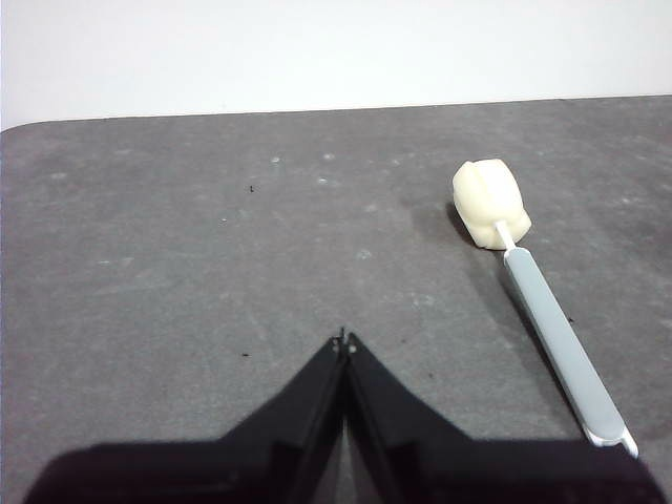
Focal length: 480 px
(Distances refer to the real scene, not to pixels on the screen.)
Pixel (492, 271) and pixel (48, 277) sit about 34.2 cm from each other.
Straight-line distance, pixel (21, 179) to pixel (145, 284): 28.0 cm.
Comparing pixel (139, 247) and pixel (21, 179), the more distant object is pixel (21, 179).
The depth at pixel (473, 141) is 62.7 cm.
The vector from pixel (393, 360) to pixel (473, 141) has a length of 42.0 cm.
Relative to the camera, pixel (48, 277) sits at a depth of 36.5 cm.
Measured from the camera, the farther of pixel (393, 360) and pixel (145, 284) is pixel (145, 284).
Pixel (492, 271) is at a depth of 37.5 cm.
